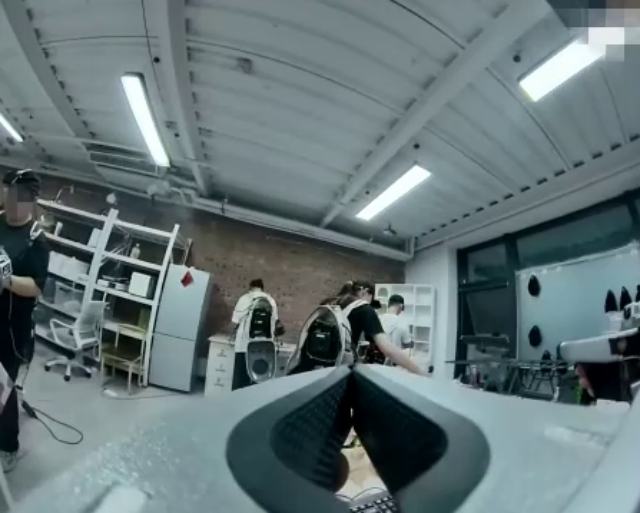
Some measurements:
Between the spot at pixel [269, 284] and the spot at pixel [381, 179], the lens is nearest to the spot at pixel [381, 179].
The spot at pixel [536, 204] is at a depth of 5.9 feet.
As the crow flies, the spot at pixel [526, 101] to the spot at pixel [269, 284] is 12.5 feet.
